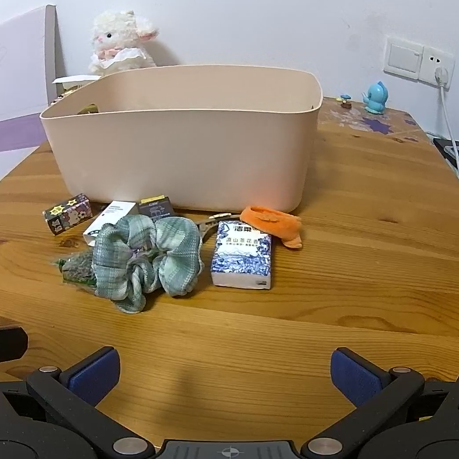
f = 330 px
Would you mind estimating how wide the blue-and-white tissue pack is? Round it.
5 cm

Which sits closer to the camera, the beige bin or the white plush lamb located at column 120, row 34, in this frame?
the beige bin

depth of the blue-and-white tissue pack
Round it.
27 cm

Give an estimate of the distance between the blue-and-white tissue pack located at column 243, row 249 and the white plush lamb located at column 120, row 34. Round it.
60 cm

